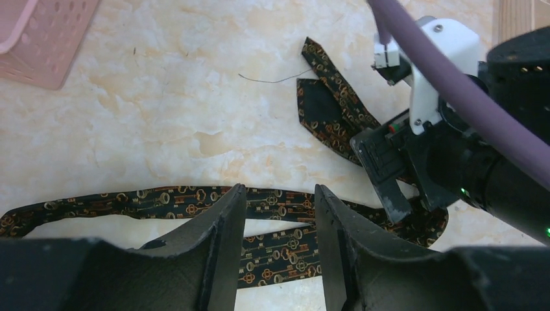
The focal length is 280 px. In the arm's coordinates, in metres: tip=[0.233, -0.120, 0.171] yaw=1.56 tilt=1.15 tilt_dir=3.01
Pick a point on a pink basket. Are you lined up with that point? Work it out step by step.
Pink basket: at (43, 24)
Where the gripper would land, going straight down: (240, 212)
Gap right in the image ≈ -0.178 m
Gap up in the image ≈ 0.144 m
Image right, in the arm's axes = (cos(yaw), sin(yaw)) = (cos(1.56), sin(1.56)) = (0.011, 1.000)
Image up, in the arm's axes = (-sin(yaw), cos(yaw)) = (-1.000, 0.011)
Move = gap right × image right + gap up × image up = -0.178 × (0.011, 1.000) + 0.144 × (-1.000, 0.011) = (-0.146, -0.176) m
Goal = tip + move = (0.233, -0.120) + (-0.146, -0.176) = (0.087, -0.296) m
Length of the move = √((-0.146)² + (-0.176)²) = 0.229 m
Lined up (within 0.02 m)? 0.229 ≥ 0.02, so no
